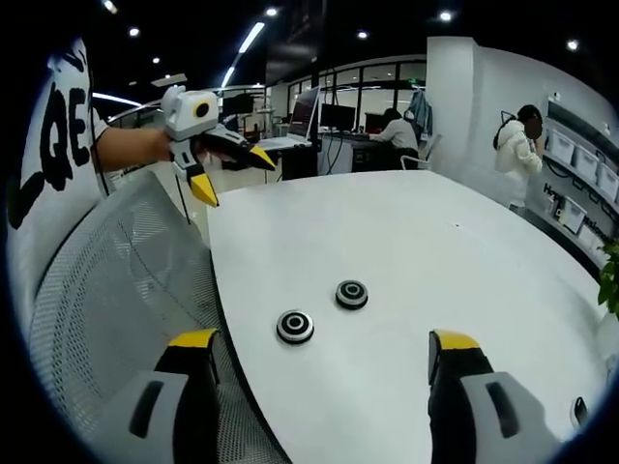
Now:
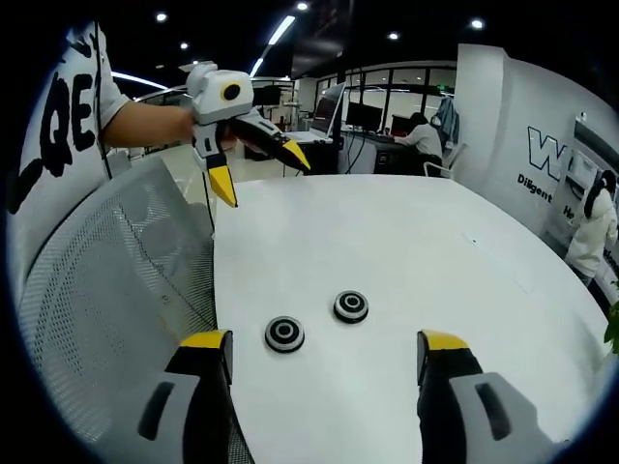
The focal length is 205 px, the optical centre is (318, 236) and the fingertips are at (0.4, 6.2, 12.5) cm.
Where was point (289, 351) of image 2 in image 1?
[301, 342]
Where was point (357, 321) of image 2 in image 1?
[359, 307]
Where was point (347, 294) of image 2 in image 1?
[347, 283]
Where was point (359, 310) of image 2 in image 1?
[359, 297]
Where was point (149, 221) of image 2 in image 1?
[149, 235]
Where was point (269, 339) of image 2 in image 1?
[281, 332]
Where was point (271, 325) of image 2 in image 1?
[282, 318]
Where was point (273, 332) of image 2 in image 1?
[284, 324]
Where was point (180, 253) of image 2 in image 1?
[181, 266]
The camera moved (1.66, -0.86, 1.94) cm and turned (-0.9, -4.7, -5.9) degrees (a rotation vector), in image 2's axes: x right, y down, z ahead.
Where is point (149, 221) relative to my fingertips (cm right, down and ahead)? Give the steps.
In image 1: (149, 235)
Lens distortion: too large to triangulate
Depth by eye ~ 20.6 cm
Right of the camera ~ -22.9 cm
Down from the camera ~ -2.0 cm
Offset = (right, down, depth) - fingertips = (-22.9, -2.0, 20.6) - (0.4, 6.2, 12.5) = (-23.3, -8.2, 8.1) cm
Between the fingers? no
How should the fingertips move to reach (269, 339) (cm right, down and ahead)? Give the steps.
In image 1: (281, 332)
Lens distortion: large, but it mostly cancels out here
Without the rotation = (281, 332) rotated by (0.9, 4.7, 5.9) degrees = (289, 324)
Shift in x = 289 - 269 = 20 px
Pixels from centre = 289 - 318 = -29 px
Depth = (focal length * move right - pixels from centre * move ahead) / shift = (205 * 1.66 - (-29) * 1.94) / 20 = (340.3 - (-56.26)) / 20 = 396.56 / 20 = 19.8 cm
Right of the camera ~ -5.4 cm
Down from the camera ~ 11.2 cm
Offset = (right, down, depth) - fingertips = (-5.4, 11.2, 19.8) - (0.4, 6.2, 12.5) = (-5.8, 5.0, 7.3) cm
Between the fingers? no
